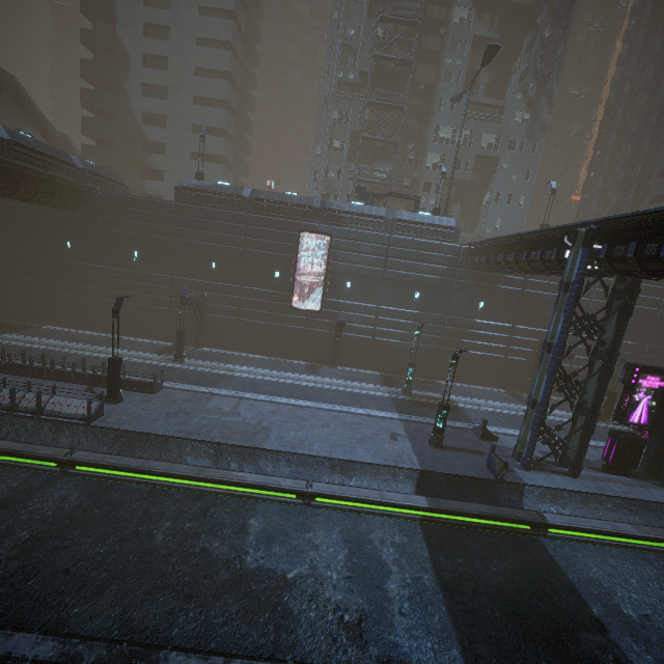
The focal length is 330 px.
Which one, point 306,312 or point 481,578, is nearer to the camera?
point 481,578

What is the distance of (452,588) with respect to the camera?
1102cm

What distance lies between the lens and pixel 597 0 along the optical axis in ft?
188

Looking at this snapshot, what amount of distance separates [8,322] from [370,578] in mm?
35577

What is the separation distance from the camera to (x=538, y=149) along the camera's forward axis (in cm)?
3931

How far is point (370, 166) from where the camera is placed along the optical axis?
39.8 m

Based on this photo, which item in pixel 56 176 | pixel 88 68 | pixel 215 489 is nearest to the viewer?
pixel 215 489

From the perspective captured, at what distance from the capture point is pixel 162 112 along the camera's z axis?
39.0m

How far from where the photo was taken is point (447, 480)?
51.3 ft

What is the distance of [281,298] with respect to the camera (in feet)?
94.3

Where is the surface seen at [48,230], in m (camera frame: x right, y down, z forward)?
(-23.96, -8.54, 28.03)

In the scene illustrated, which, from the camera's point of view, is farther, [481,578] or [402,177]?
[402,177]

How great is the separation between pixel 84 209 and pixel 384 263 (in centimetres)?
2521

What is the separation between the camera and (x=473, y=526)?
45.4 ft

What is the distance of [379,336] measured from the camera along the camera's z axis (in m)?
29.4

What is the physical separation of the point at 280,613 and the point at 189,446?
8.30 meters

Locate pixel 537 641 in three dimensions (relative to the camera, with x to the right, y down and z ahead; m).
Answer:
(6.03, 9.07, 9.73)

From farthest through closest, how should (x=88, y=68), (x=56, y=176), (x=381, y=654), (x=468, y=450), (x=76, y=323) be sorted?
(x=88, y=68)
(x=76, y=323)
(x=56, y=176)
(x=468, y=450)
(x=381, y=654)

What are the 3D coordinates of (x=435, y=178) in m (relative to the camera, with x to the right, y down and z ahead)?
(12.46, -18.47, 40.06)

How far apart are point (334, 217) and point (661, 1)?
55.6 metres

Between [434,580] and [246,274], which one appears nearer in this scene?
[434,580]

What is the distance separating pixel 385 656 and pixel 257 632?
3450 millimetres

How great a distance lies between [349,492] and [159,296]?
2386 centimetres
